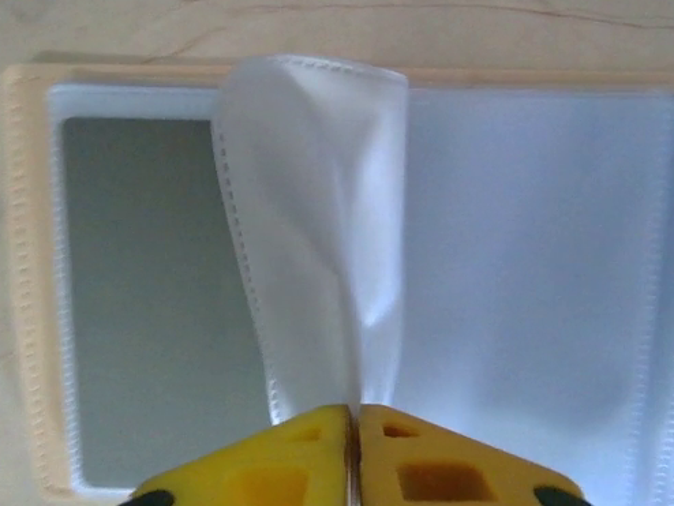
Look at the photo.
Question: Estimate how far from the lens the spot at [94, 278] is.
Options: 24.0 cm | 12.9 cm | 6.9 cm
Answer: 12.9 cm

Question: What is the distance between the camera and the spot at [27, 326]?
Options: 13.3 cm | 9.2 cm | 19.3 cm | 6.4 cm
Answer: 13.3 cm

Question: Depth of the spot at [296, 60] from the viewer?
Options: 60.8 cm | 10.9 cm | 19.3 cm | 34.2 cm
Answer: 10.9 cm

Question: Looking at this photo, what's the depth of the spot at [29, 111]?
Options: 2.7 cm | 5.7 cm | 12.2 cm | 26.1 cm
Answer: 12.2 cm

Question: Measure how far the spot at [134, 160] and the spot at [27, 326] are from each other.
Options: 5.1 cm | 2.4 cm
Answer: 5.1 cm

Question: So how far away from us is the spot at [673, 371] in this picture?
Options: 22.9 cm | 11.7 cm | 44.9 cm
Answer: 11.7 cm

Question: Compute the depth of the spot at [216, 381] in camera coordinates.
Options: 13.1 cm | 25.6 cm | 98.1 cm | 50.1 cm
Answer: 13.1 cm

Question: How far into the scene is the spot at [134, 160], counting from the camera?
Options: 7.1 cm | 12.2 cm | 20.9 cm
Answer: 12.2 cm

